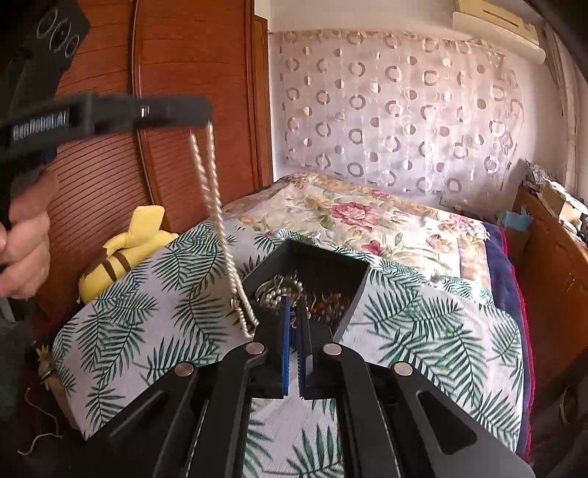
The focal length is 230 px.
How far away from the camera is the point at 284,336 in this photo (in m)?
0.089

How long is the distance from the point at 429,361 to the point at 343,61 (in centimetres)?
217.9

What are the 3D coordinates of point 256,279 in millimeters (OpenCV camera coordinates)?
(-47, 41, 289)

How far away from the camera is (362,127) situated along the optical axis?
1736 millimetres

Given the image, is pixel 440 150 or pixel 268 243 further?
pixel 440 150

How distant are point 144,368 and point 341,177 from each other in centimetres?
217.5

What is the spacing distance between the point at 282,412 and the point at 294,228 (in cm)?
85.6

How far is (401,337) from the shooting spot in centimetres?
24.8

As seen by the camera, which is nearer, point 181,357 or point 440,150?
point 181,357

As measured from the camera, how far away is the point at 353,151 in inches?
75.10

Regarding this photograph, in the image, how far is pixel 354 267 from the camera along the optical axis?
0.952 ft

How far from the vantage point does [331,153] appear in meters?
2.025

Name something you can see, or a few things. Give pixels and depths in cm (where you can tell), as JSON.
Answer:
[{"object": "leaf-print bedspread", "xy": [154, 312], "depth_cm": 29.1}, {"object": "pearl necklace", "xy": [217, 217]}, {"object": "black jewelry box", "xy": [358, 289]}]

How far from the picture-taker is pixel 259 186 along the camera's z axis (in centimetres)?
148.1

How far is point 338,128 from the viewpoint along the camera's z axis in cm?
185.3

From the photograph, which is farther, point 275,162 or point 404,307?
point 275,162

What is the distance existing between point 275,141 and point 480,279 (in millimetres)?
2218

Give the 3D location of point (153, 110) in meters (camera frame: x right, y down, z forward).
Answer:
(-0.068, -0.066, 0.079)
